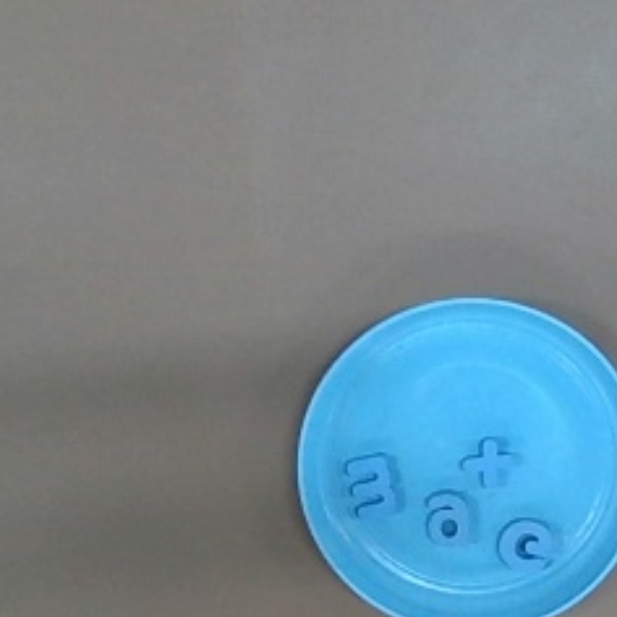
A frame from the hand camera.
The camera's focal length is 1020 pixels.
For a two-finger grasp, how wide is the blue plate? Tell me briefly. 19.6 cm or so.
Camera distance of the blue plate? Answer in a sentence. It's roughly 59.0 cm from the lens.
